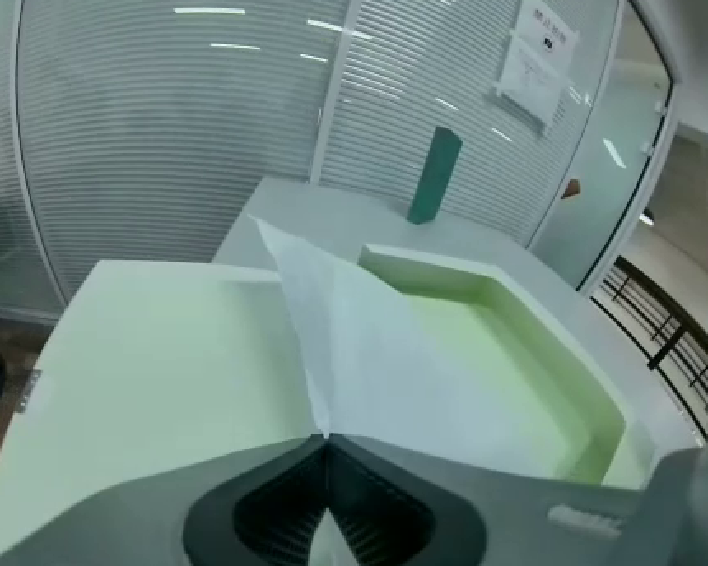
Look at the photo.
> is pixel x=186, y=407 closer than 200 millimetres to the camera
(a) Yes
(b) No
(a) Yes
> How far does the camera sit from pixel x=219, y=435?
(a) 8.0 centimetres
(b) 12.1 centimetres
(b) 12.1 centimetres
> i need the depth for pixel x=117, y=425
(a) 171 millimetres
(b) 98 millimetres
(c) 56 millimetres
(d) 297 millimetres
(b) 98 millimetres
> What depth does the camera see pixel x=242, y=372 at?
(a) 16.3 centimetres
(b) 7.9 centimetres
(a) 16.3 centimetres
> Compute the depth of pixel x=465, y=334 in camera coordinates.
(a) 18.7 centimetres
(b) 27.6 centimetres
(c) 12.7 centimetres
(b) 27.6 centimetres
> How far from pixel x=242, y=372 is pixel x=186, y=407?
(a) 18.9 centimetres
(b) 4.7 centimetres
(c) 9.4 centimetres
(b) 4.7 centimetres
